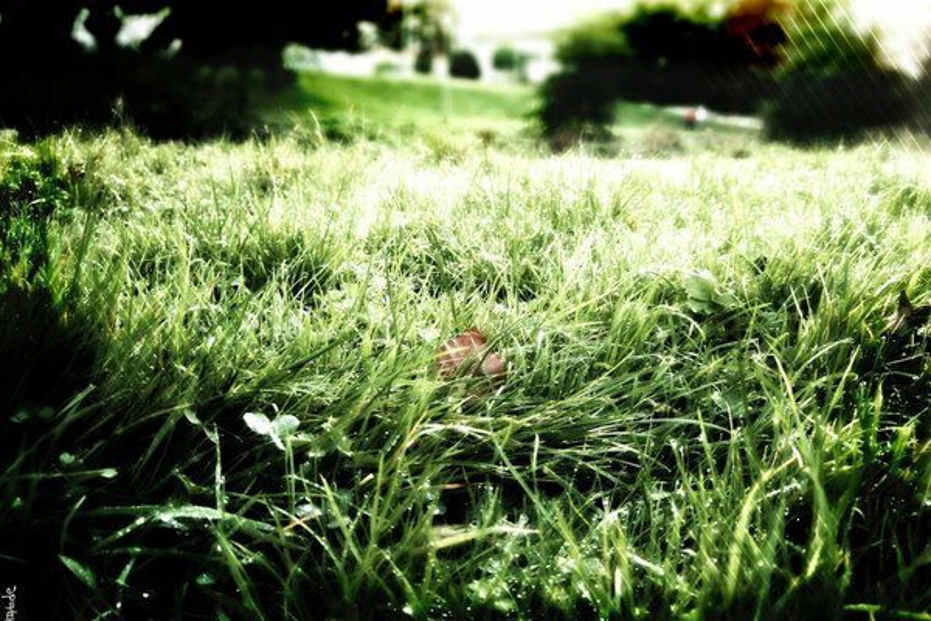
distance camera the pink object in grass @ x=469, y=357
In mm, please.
The camera is 725 mm from the pink object in grass @ x=469, y=357.
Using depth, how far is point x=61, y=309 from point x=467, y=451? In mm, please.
That's roughly 320 mm.
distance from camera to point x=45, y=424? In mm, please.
I'd estimate 646 mm.
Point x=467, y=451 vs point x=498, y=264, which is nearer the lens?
Point x=467, y=451, by the look of it.
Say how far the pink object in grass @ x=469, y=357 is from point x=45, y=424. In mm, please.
Just about 304 mm.
